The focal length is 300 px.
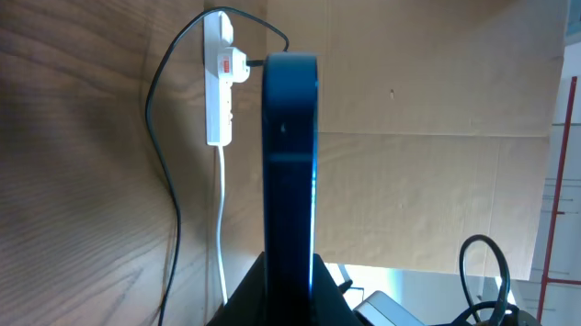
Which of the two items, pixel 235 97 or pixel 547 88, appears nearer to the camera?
pixel 235 97

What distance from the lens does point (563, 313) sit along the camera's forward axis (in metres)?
3.23

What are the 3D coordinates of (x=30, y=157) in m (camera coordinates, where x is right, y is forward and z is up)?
(-0.173, 0.198, 0.004)

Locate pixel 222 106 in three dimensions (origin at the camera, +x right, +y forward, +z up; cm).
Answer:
(-10.9, 47.8, 8.9)

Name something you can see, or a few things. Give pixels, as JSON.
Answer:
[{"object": "white cord", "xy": [219, 227]}]

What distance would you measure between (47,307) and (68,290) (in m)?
0.02

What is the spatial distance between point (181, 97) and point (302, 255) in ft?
1.24

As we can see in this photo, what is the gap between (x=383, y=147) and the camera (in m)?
0.87

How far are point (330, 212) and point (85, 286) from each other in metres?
0.74

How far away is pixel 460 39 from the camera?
2.593ft

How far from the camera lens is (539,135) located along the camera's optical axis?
793 mm

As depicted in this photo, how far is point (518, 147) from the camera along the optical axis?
0.81m

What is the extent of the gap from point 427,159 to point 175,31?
73.8 cm

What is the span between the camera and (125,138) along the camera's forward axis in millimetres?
291

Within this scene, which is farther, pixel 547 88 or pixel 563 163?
pixel 563 163

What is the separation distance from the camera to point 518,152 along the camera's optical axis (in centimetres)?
80.9

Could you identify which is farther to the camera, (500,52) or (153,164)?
(500,52)

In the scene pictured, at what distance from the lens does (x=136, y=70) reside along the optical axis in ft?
0.99
